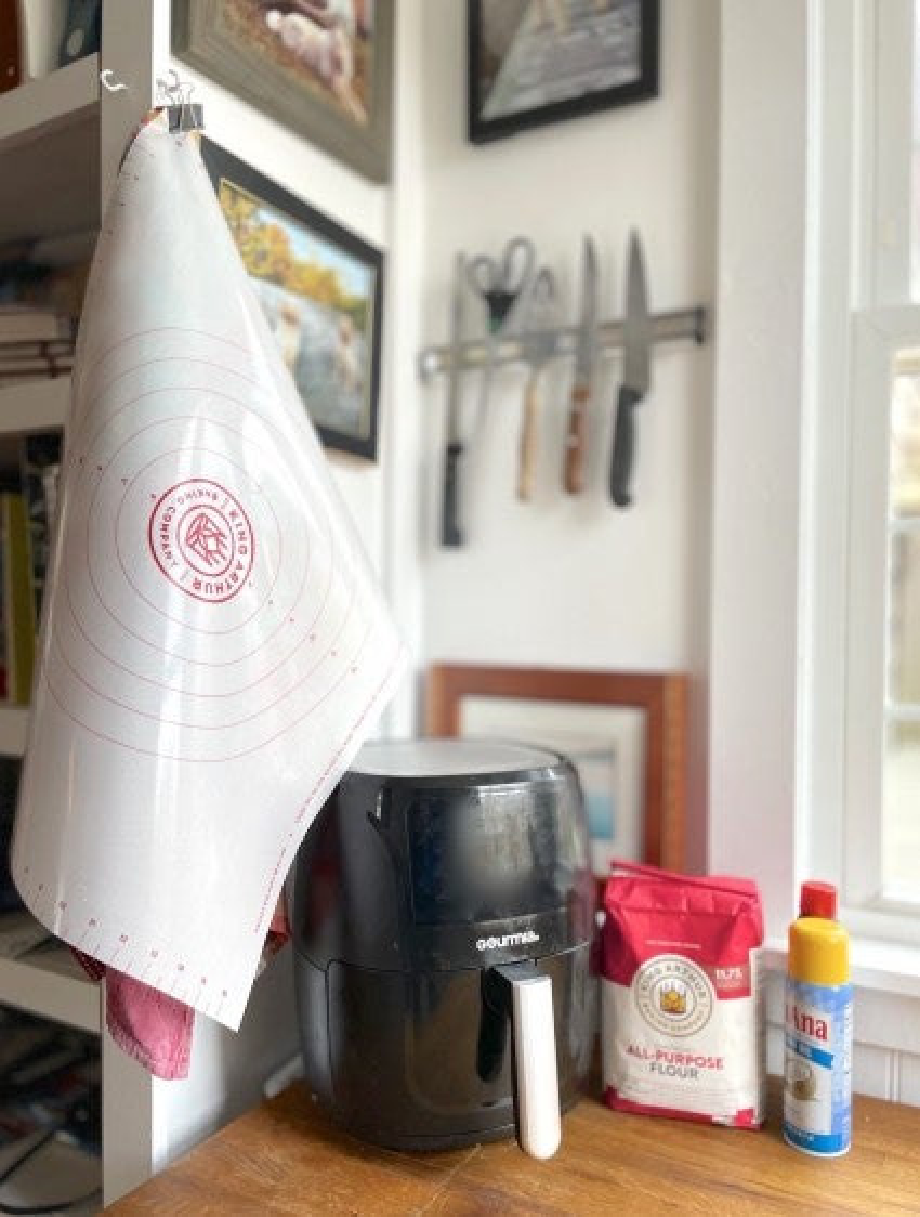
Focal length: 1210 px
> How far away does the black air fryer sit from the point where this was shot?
~877 mm
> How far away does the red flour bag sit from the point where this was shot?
~952 mm
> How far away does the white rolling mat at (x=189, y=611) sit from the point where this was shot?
~840 mm
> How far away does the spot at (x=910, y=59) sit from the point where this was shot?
~1052 mm
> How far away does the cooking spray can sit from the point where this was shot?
~912 mm
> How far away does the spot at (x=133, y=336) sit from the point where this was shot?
~864 mm
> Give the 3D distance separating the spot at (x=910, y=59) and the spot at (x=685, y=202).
~220 mm
